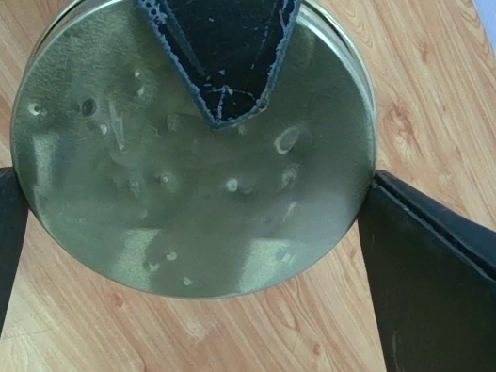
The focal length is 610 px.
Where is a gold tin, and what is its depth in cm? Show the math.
Position in the image: (193, 210)
Opposite edges: (11, 124), (374, 161)
Apparent size = √((374 - 11)² + (161 - 124)²) = 365 px
Actual size ≈ 7.9 cm
Distance = focal length × actual size / apparent size = 610 × 7.9 / 365 = 13.2 cm
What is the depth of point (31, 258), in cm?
38.4
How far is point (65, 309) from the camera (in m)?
0.394
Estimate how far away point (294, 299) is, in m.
0.482
